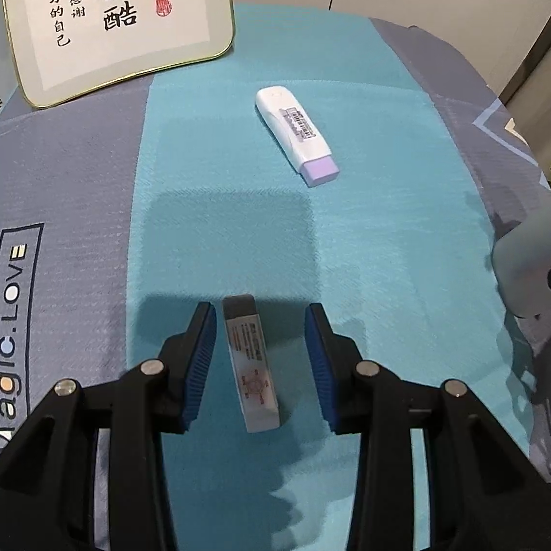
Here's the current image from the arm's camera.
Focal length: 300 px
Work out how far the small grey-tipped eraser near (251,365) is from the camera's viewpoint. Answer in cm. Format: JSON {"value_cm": 12.1}
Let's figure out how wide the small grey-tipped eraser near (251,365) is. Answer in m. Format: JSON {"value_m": 0.015}
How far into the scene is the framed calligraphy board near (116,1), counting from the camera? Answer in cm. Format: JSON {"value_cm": 15.7}
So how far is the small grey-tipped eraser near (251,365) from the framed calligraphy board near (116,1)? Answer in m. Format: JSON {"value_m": 0.266}
